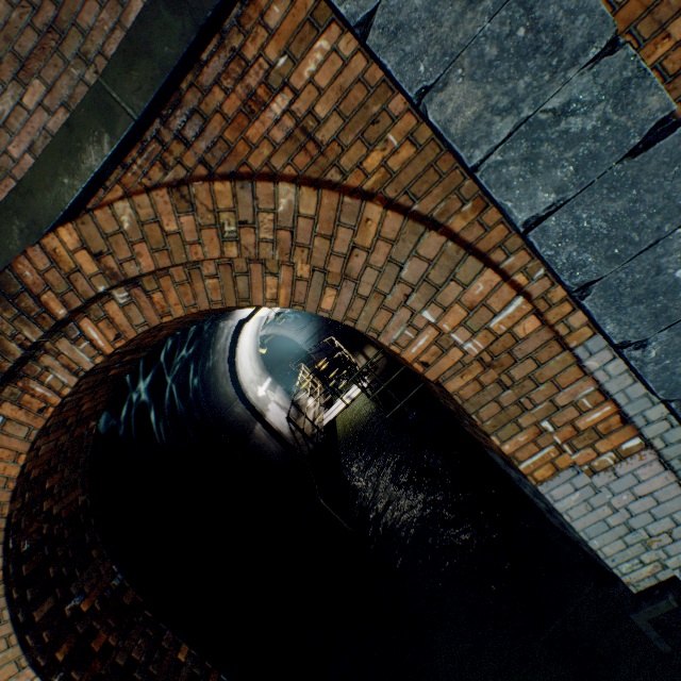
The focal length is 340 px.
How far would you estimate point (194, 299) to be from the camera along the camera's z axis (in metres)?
2.11

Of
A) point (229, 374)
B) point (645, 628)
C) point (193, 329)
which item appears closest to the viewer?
point (645, 628)

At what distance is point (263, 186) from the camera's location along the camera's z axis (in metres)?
1.77

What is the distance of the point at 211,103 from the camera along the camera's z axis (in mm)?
1833

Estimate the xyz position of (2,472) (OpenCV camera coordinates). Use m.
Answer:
(-2.14, 0.84, 2.16)

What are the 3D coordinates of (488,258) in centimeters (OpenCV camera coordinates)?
(80, -45, 184)

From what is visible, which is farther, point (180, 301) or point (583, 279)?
point (180, 301)

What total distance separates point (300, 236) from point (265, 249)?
0.69 ft

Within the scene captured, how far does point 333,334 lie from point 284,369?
13258 millimetres

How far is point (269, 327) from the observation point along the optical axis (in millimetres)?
19203

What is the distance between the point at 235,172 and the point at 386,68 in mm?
927

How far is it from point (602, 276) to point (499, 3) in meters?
1.22

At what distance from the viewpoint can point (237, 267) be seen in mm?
2037

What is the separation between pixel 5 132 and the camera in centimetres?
195

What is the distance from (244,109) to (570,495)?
305 centimetres

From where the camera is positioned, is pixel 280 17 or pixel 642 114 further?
pixel 280 17

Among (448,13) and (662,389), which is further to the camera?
(662,389)

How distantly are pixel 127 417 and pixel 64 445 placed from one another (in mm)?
2353

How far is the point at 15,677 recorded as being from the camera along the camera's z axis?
84.6 inches

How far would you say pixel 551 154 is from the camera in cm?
148

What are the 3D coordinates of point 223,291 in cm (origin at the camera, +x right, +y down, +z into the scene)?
(-71, -30, 209)

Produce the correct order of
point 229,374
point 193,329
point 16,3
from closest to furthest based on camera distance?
point 16,3
point 193,329
point 229,374

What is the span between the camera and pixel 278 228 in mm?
1829
